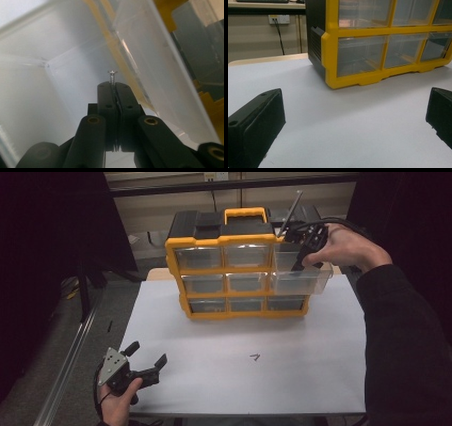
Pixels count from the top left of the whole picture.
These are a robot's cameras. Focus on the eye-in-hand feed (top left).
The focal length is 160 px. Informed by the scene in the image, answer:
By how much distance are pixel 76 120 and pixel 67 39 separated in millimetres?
177

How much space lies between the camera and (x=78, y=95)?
345mm

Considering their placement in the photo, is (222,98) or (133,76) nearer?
(222,98)

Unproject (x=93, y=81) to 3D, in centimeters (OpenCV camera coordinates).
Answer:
(-4.1, -0.5, 34.7)

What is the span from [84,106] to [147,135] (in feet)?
0.972

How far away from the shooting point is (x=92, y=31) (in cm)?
33.9

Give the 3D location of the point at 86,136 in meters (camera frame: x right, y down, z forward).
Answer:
(-0.010, 0.020, 0.059)

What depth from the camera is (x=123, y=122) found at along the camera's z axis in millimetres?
79

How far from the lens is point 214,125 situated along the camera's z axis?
14.5 centimetres

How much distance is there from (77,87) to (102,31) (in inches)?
5.19

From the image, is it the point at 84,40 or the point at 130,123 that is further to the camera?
the point at 84,40

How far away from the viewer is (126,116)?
7.8 centimetres

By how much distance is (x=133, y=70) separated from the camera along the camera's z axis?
329 mm

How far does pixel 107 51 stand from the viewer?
345 millimetres

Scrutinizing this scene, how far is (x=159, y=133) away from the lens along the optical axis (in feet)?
0.211

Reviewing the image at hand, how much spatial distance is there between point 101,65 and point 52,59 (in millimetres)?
105
